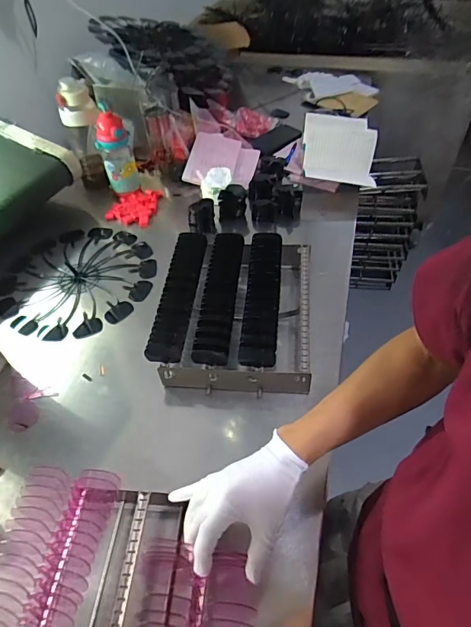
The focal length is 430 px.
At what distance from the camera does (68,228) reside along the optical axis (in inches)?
40.98

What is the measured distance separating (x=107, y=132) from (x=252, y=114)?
517 millimetres

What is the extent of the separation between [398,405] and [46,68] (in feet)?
4.099

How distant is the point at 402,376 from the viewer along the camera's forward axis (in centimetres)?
48.4

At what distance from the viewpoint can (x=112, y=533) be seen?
1.876 ft

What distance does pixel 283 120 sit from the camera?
4.403ft

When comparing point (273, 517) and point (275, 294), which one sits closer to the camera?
point (273, 517)

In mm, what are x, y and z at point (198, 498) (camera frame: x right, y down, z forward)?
(-44, 222, 516)

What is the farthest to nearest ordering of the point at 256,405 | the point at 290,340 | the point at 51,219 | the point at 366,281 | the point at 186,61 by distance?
the point at 366,281
the point at 186,61
the point at 51,219
the point at 290,340
the point at 256,405

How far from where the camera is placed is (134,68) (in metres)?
1.104

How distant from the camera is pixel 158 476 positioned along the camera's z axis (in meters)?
0.653

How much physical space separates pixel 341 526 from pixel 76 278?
70.0 cm

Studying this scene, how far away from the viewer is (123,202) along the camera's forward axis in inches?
42.89

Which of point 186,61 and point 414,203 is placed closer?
point 186,61

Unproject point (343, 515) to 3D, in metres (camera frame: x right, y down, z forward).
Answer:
(0.177, 0.332, 0.705)

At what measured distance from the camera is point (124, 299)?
0.881 metres

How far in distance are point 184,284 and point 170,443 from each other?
0.269 meters

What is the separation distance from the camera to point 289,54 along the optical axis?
167.5 cm

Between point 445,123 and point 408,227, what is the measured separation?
0.410 metres

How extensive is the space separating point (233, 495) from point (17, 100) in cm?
116.8

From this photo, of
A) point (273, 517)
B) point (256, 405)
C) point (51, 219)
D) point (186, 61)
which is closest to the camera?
point (273, 517)

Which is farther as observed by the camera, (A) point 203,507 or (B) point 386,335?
(B) point 386,335

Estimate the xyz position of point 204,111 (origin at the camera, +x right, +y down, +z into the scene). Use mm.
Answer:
(-87, -573, 1219)
